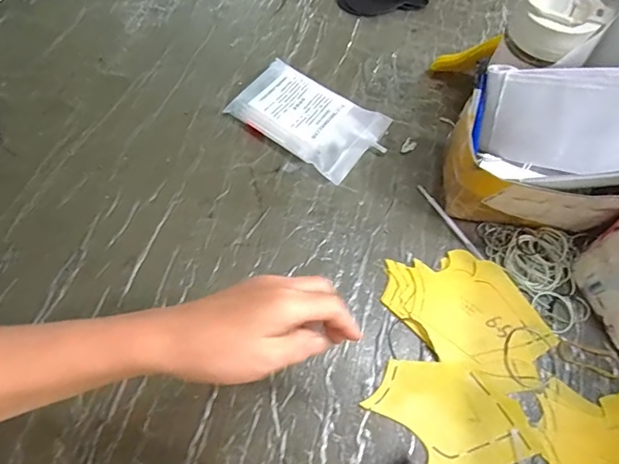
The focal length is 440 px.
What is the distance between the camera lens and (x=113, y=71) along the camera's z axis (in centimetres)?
56.3

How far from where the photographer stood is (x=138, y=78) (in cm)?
56.1

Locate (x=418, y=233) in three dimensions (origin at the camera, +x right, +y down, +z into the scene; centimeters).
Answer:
(11.8, 0.2, 48.6)

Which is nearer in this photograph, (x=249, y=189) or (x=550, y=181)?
(x=550, y=181)

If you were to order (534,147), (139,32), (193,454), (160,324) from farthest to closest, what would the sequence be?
(139,32) → (534,147) → (193,454) → (160,324)

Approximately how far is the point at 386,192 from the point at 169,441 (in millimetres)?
336

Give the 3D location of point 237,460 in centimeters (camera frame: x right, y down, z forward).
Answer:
(-6.1, 19.1, 36.6)

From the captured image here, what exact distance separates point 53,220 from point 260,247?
22.3cm

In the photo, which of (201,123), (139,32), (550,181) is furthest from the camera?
(139,32)

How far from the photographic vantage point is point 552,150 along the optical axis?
17.92 inches

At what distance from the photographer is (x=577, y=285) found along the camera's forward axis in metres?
0.465

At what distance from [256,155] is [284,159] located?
0.034 metres

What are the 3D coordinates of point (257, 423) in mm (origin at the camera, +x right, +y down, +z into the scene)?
(-46, 167, 381)

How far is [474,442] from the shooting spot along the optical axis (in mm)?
387

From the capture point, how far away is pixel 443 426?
391mm

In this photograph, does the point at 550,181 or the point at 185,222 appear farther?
the point at 185,222

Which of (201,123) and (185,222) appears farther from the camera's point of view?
(201,123)

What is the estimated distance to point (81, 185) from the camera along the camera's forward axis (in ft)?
1.574

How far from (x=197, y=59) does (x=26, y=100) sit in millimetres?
218

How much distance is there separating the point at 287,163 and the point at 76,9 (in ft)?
1.301

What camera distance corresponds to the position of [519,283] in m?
0.462

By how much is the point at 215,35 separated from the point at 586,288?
550 mm

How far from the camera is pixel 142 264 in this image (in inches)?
17.44
